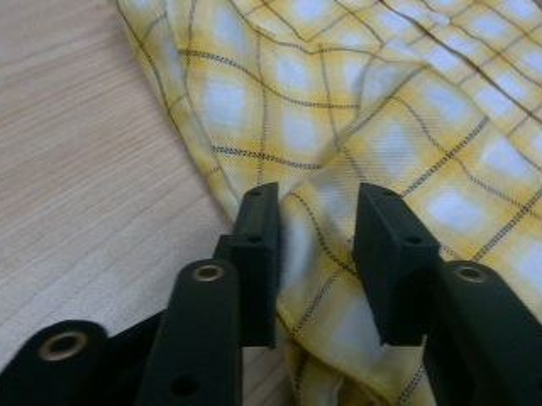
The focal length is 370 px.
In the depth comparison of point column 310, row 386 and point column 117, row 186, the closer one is point column 310, row 386.
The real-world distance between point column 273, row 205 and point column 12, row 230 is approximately 85 mm.
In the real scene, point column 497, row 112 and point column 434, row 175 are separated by 60 mm, point to point.
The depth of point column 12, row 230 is 117 mm.
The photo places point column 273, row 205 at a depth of 92 mm.
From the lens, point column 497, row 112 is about 150 mm away.
